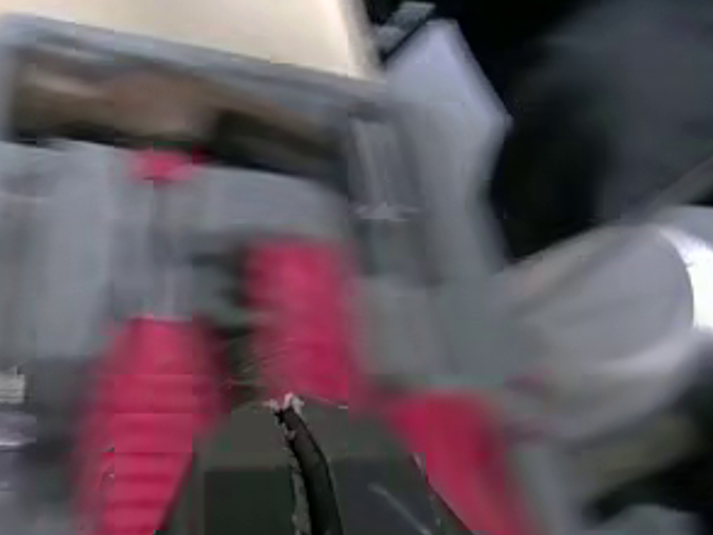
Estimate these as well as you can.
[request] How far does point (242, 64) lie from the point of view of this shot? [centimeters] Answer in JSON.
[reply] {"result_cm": 24.1}
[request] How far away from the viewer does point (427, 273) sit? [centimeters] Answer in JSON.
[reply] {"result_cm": 21.5}
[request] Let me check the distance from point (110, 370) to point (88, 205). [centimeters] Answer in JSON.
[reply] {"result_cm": 5.8}
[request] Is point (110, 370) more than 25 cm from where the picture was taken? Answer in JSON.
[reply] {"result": false}
